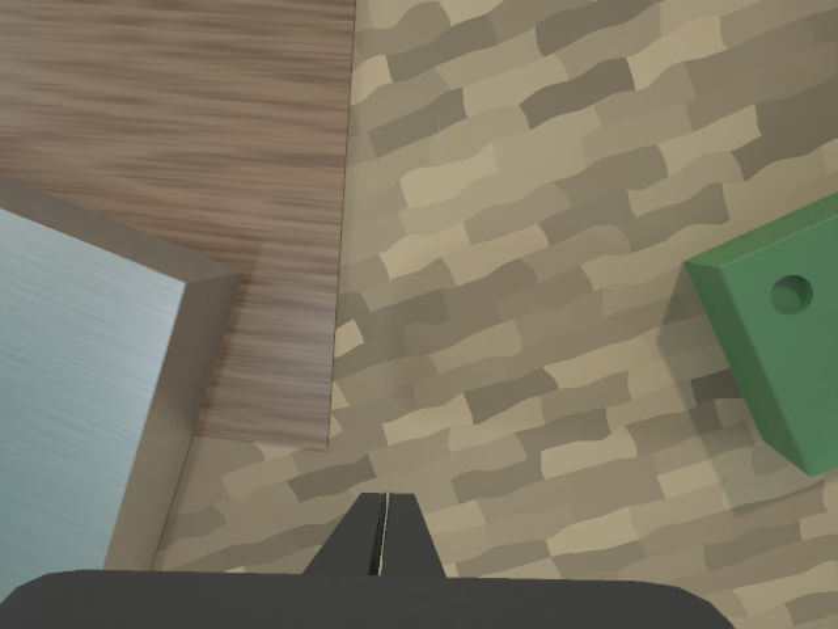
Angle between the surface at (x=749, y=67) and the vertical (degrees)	90°
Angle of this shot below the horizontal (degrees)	79°
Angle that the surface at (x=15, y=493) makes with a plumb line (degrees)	90°
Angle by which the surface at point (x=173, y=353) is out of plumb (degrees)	0°
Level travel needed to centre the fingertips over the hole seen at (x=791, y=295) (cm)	14.2 centimeters
